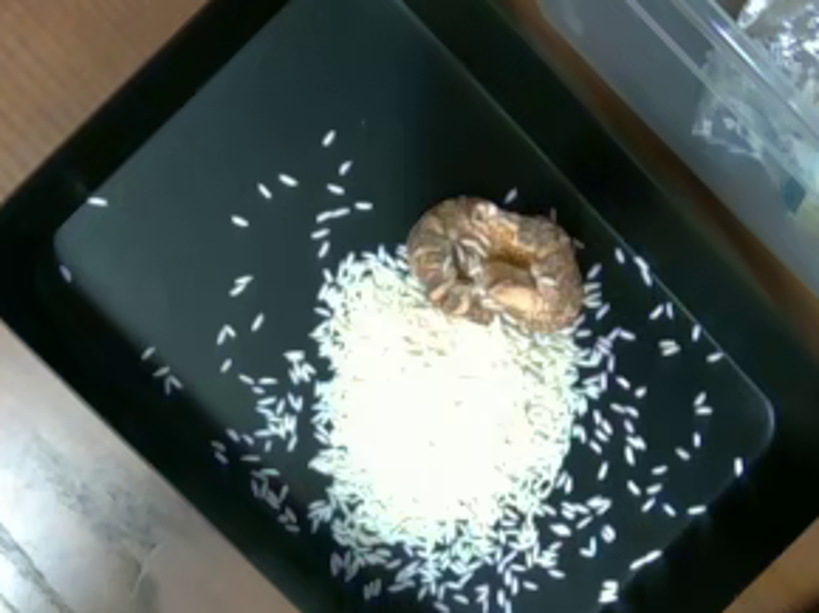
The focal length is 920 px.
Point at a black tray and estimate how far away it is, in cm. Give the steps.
Location: (351, 43)
Endpoints: (230, 539), (620, 149)
Size in pixels = √((620 − 230)² + (539 − 149)²) = 552 px
True size ≈ 19.7 cm
Depth = focal length × true size ÷ size in pixels = 920 × 19.7 ÷ 552 = 32.8 cm
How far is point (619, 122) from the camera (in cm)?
34.4
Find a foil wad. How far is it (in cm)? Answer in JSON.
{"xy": [817, 18], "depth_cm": 31.9}
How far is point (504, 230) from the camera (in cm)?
32.5
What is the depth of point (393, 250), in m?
0.338
